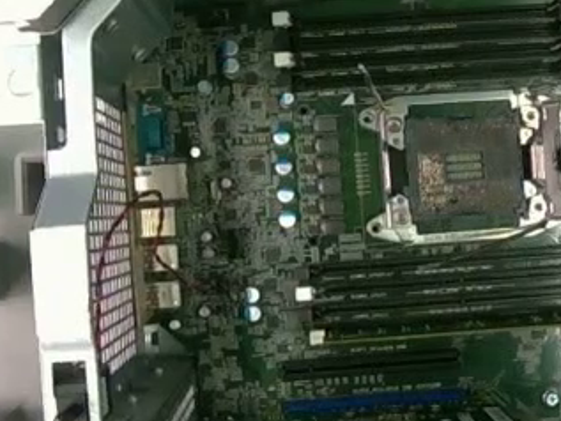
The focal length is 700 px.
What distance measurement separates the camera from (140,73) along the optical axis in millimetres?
338

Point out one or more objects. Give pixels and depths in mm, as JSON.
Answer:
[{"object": "case wall", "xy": [68, 160], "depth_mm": 225}, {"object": "socket", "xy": [457, 163], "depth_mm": 354}]

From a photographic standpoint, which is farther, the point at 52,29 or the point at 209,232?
the point at 209,232

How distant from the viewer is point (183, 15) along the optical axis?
0.361 m

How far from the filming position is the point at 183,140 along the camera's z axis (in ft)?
1.182

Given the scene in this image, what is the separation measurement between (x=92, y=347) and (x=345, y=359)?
0.174 m

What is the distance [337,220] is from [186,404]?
0.371ft

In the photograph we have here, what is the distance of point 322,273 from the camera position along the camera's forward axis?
35.4cm

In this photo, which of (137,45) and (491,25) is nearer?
(137,45)

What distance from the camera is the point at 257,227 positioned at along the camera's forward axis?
14.13 inches

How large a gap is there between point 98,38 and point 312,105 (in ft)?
0.487

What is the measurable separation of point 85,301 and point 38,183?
15.8 centimetres

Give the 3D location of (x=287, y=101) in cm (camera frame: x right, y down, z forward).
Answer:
(0.4, -5.5, 35.1)

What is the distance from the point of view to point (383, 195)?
0.355 meters

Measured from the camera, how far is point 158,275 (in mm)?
345

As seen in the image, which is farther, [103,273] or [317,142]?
[317,142]

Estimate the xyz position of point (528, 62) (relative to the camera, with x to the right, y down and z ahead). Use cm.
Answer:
(12.7, -7.6, 35.3)

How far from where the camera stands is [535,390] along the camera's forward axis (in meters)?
0.355
